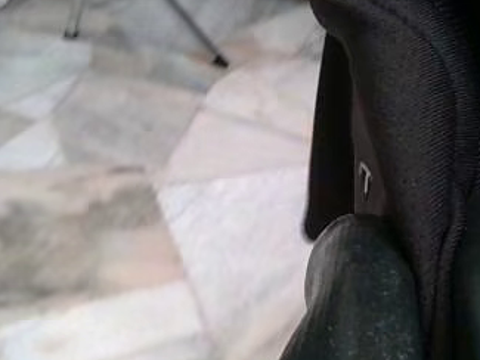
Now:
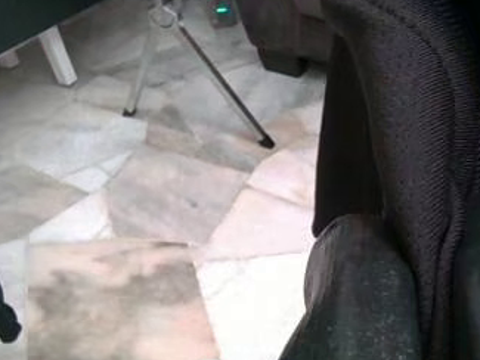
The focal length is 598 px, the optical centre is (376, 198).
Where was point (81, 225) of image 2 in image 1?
[31, 153]
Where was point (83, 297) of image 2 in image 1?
[41, 226]
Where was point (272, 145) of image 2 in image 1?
[226, 65]
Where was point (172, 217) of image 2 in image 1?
[126, 142]
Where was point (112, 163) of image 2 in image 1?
[58, 88]
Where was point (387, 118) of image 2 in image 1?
on the gripper
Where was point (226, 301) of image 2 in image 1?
[190, 223]
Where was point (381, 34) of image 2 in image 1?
on the gripper
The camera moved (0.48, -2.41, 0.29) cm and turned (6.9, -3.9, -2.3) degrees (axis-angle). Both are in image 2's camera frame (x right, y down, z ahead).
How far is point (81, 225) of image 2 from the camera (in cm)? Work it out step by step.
Same point in image 1: (31, 153)
Lens distortion: small
With the camera's turn undone = (31, 153) rotated by (-6.9, 3.9, 2.3) degrees = (85, 213)
Shift in y = 213 - 225 = -12 px
Pixels from centre = 213 - 198 = 15 px
Depth = (focal length * move down - pixels from centre * move ahead) / shift = (598 * (-2.41) - 15 * 0.29) / (-12) = (-1441.18 - 4.35) / (-12) = -1445.53 / (-12) = 120.5 cm
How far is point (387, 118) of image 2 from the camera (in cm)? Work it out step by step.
Same point in image 1: it moves with the camera, so can't triangulate
Estimated depth ≈ 8.0 cm
